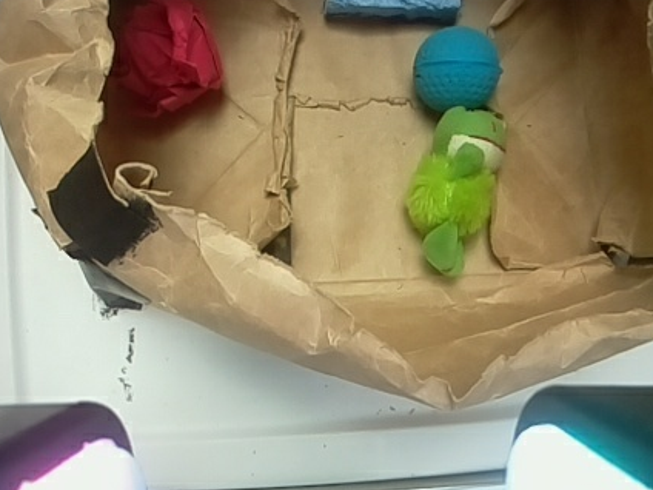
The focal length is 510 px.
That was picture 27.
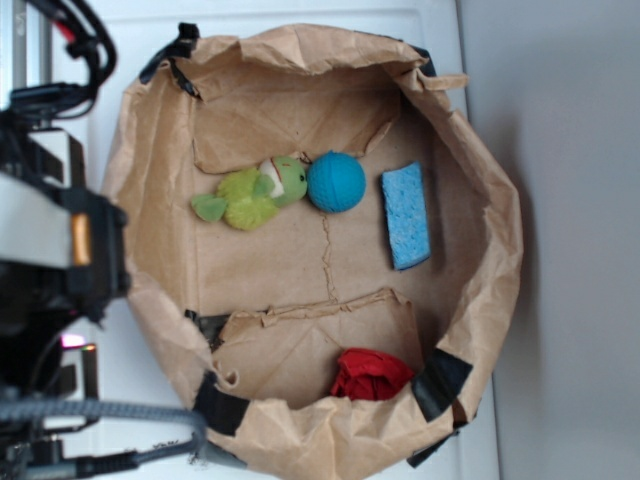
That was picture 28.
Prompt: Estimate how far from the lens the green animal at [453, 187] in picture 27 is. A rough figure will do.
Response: Maybe 223 millimeters.

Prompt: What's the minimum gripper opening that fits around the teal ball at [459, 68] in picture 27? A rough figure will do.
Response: It's about 39 millimeters across.

